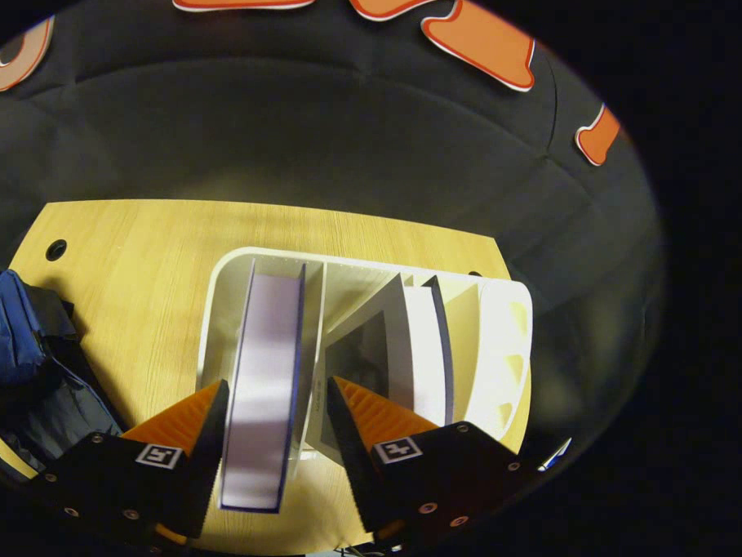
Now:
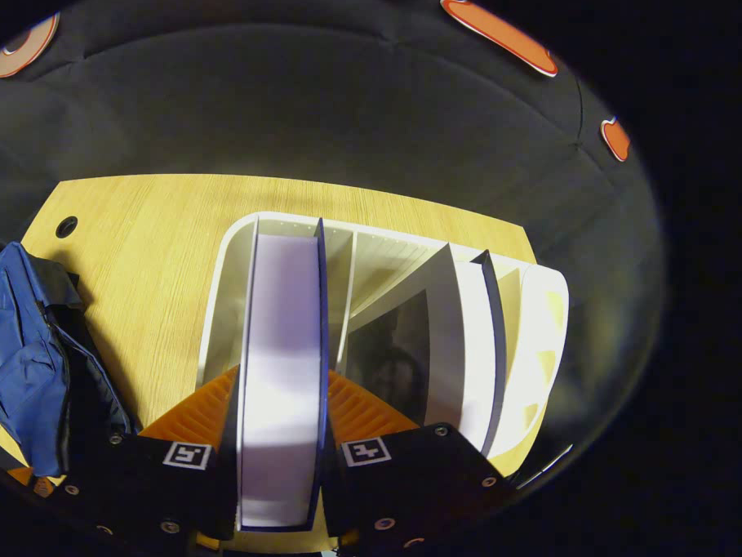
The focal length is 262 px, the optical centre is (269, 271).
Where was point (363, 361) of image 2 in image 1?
[341, 372]
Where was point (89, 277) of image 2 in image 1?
[81, 302]
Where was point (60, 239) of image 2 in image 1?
[51, 262]
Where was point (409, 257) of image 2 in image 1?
[374, 280]
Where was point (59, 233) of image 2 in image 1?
[49, 256]
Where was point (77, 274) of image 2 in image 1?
[71, 301]
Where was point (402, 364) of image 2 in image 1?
[368, 374]
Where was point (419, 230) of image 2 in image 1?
[390, 249]
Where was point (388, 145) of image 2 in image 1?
[361, 172]
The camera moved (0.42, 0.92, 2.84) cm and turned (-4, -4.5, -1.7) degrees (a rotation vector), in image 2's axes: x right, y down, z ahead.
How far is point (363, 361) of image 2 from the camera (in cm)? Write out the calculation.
Same point in image 1: (341, 372)
Lens distortion: too large to triangulate
Estimated depth ≈ 19.3 cm
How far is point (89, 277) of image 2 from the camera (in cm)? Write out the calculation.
Same point in image 1: (81, 302)
Lens distortion: too large to triangulate
Estimated depth ≈ 35.4 cm
